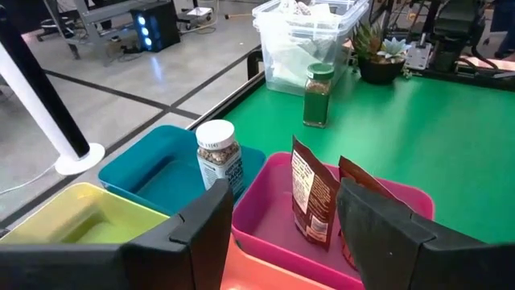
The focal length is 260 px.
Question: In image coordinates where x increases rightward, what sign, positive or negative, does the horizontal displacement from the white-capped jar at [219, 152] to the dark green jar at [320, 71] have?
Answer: Positive

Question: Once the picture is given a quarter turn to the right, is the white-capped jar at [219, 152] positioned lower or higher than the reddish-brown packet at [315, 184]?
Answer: Higher

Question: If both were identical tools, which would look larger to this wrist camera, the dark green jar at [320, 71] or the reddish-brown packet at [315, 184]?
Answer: The reddish-brown packet

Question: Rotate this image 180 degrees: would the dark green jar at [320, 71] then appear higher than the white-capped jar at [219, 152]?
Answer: No

